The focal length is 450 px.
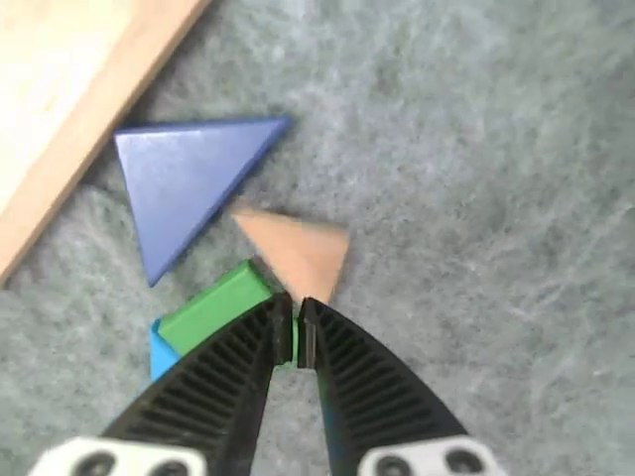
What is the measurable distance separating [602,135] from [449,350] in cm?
8.6

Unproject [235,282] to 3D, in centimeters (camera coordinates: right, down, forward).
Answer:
(-2.4, 1.6, 14.3)

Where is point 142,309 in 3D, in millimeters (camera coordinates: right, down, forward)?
(-58, 26, 155)

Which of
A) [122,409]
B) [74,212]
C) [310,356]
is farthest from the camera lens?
[122,409]

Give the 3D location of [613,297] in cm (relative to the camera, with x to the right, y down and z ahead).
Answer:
(10.4, 2.2, 15.6)

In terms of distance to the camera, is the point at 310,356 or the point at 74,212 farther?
the point at 74,212

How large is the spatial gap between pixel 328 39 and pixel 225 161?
0.043 metres

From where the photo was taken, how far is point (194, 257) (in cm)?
14.7

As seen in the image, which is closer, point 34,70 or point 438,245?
point 34,70

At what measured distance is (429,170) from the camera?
0.136m

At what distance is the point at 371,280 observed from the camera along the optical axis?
0.500 feet

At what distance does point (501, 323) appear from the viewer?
0.160 m

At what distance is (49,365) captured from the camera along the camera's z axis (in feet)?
0.540

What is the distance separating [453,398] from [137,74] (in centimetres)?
15.4

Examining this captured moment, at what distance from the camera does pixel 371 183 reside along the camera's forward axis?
138mm

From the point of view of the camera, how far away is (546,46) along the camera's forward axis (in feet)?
0.401

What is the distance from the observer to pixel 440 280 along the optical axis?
15.2 centimetres

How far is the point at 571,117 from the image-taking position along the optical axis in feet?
0.429

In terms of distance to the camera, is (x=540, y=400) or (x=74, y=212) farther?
(x=540, y=400)

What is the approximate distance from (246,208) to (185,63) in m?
0.045

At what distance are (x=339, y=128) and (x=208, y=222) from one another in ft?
0.165

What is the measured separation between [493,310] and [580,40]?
0.287ft

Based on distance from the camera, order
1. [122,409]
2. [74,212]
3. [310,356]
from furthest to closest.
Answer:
1. [122,409]
2. [74,212]
3. [310,356]
